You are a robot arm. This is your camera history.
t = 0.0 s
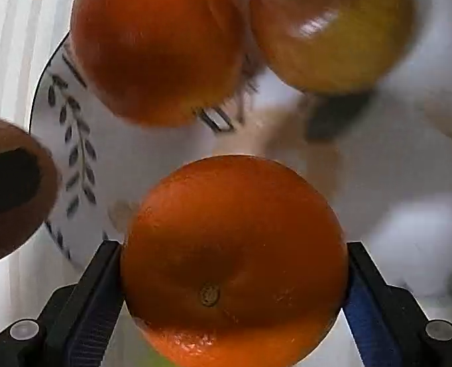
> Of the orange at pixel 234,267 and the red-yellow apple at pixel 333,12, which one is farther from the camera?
The red-yellow apple.
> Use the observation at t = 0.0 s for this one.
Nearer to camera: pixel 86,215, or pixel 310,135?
Pixel 310,135.
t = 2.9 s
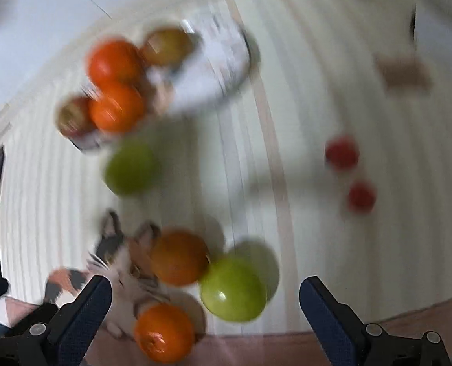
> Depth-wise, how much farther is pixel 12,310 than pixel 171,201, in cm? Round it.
7 cm.
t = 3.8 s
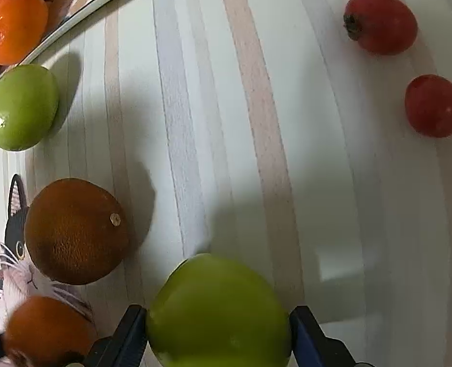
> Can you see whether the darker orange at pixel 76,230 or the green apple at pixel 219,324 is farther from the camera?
The darker orange.
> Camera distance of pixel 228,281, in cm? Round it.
9 cm.
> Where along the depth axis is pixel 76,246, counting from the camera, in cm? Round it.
12 cm.
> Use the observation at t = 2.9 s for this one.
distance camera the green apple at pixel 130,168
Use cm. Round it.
23 cm.
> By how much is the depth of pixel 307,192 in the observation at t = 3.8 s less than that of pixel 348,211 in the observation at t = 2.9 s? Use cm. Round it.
8 cm.
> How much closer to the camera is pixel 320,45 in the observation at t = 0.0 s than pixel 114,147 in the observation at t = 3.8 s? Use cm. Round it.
4 cm.
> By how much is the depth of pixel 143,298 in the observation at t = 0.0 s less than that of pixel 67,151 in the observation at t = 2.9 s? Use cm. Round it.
24 cm.
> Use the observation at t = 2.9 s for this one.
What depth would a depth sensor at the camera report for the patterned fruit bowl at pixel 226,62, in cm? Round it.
27 cm.
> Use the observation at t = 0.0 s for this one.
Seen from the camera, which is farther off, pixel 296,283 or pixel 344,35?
Pixel 344,35.
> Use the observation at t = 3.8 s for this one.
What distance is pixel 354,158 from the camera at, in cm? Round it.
12 cm.
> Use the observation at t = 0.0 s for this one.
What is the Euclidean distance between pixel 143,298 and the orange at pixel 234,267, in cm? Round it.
3 cm.
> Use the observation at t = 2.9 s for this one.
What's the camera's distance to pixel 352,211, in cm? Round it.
21 cm.
